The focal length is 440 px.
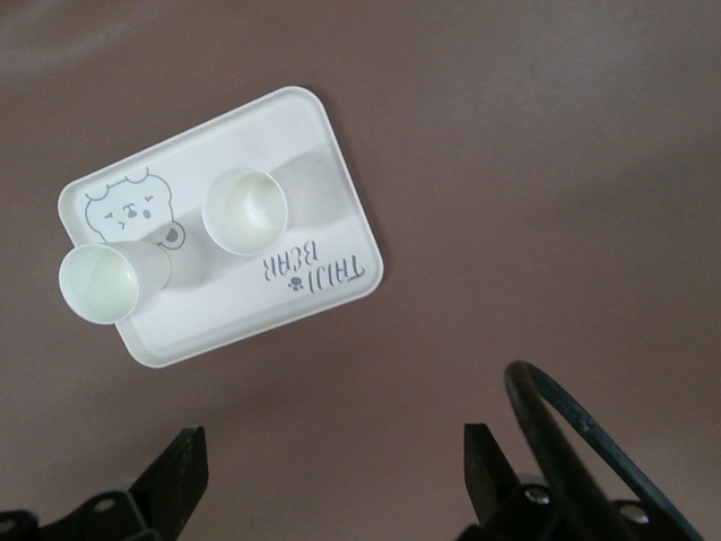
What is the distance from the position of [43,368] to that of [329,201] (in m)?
0.41

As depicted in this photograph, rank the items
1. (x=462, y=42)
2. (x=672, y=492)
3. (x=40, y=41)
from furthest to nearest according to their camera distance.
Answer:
(x=672, y=492) → (x=40, y=41) → (x=462, y=42)

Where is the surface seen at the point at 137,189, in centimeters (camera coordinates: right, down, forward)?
(-23.8, -8.7, 46.5)

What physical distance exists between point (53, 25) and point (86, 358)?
36.0cm

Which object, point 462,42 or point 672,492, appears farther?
point 672,492

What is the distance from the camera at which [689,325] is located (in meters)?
0.44

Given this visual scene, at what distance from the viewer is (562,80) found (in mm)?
406

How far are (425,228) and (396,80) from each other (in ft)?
0.48

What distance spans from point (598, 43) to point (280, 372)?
1.506 ft

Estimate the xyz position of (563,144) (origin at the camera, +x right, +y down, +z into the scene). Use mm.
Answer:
(195, -122, 418)

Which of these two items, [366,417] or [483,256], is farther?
[366,417]

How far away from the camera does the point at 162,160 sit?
0.46 m

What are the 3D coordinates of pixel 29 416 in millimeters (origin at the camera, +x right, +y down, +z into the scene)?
(-412, 182, 542)

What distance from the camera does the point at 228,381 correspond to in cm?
50.5

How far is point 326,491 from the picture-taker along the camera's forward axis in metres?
0.53

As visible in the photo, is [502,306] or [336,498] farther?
[336,498]

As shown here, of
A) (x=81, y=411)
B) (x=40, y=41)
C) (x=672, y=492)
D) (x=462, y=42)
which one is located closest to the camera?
(x=462, y=42)

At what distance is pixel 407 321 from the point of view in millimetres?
471

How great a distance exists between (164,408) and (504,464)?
500 millimetres

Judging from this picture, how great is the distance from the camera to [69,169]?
469mm

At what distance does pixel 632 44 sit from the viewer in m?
0.39

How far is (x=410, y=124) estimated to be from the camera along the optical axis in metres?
0.43

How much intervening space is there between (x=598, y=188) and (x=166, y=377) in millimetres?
512
